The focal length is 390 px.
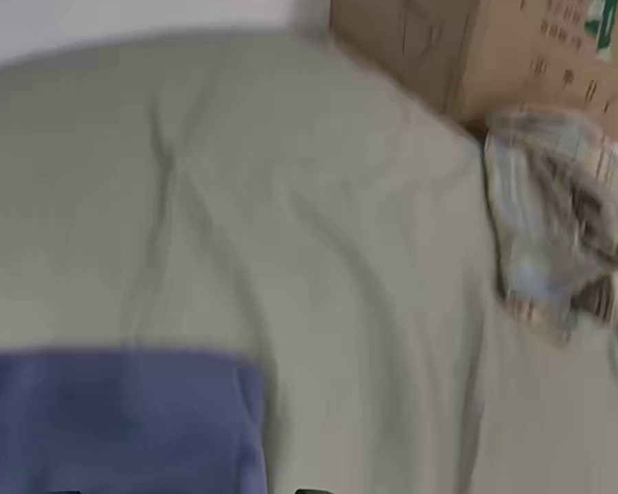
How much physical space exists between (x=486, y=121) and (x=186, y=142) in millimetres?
469

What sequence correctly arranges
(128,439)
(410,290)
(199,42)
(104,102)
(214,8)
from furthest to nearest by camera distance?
(214,8)
(199,42)
(104,102)
(410,290)
(128,439)

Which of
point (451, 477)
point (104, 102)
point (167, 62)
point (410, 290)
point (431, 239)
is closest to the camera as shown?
point (451, 477)

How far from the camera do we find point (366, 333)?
10.74 inches

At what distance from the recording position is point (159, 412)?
0.649 ft

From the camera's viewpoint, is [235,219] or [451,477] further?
[235,219]

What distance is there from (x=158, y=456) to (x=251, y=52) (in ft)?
2.471

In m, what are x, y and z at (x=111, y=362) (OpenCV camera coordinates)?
(-0.123, 0.071, 0.216)

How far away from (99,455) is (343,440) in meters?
0.143

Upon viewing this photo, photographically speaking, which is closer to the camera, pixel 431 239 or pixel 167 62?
pixel 431 239

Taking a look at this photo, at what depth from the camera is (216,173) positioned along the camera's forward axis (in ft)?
1.269

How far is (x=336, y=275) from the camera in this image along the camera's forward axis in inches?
12.14

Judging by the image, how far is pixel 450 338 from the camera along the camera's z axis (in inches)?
11.26

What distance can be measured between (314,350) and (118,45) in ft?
2.869

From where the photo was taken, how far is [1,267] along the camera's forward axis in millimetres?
258

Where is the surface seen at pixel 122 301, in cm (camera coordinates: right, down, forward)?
(-13.2, 3.7, 25.4)

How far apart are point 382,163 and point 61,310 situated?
1.205ft

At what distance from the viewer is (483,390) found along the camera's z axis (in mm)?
257

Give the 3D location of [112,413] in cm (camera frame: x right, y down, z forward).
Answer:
(-11.2, 9.6, 19.1)

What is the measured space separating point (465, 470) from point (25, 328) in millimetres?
316

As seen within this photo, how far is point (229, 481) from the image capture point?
178 millimetres

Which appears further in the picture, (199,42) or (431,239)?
(199,42)

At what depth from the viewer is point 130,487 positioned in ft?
0.537
